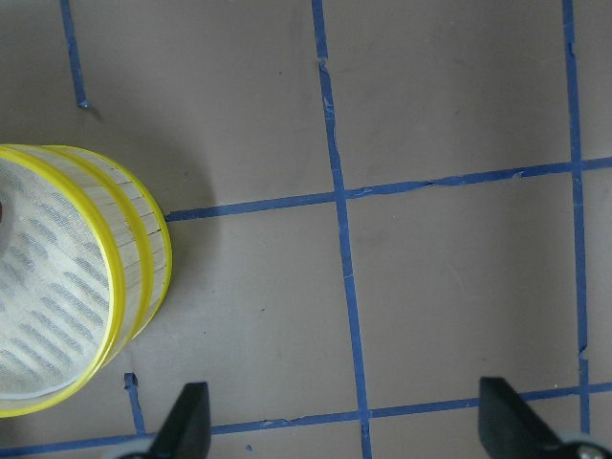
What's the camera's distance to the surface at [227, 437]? Measured from the camera, the surface at [227, 437] is 48.9cm away.
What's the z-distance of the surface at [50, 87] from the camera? From where the picture was taken, the surface at [50, 87] is about 43.4cm away.
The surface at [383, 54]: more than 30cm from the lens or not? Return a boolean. true
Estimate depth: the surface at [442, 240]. The range from the camera to the surface at [442, 240] is 45.1cm.
